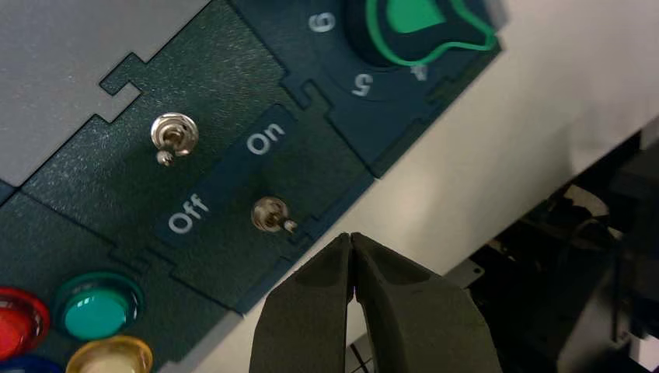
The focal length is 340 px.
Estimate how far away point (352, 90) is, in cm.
15.6
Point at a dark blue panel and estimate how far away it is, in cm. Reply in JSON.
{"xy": [101, 182], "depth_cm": 12.7}
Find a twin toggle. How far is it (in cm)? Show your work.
Location: (172, 136)
Endpoints: (153, 143), (198, 131)
Size in pixels = sqrt((198 - 153)^2 + (143 - 131)^2) = 47 px
True size: about 1.7 cm
Distance from the camera = focal length * true size / size in pixels = 340 * 1.7 / 47 = 12.3 cm
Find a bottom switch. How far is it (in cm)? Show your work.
Location: (270, 215)
Endpoints: (251, 214), (288, 214)
Size in pixels = 288 - 251 = 37 px
True size: about 1.7 cm
Distance from the camera = focal length * true size / size in pixels = 340 * 1.7 / 37 = 15.6 cm
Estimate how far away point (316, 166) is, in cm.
16.2
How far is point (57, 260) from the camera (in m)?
0.130
